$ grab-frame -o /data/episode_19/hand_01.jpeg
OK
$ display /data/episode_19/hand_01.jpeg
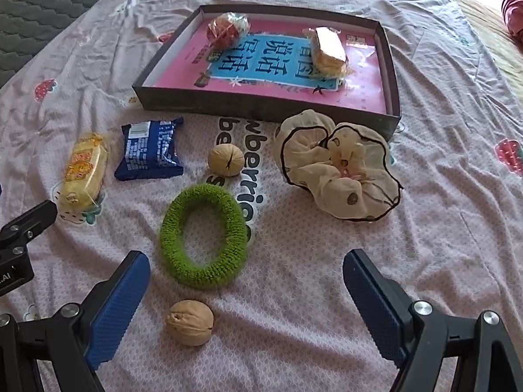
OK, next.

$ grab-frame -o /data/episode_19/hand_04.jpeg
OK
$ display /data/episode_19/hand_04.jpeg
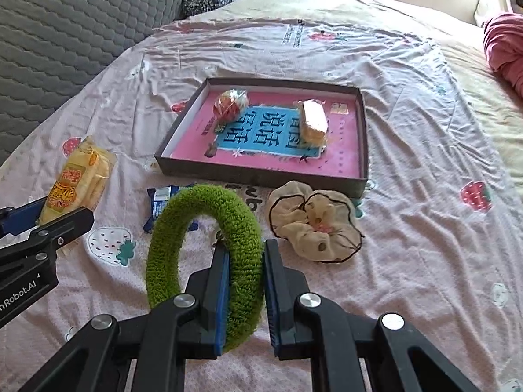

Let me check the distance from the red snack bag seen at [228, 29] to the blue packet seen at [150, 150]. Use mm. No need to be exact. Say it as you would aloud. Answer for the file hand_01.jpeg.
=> One hundred ninety-five millimetres.
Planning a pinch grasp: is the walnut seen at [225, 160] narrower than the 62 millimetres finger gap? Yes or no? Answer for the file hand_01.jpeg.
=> Yes.
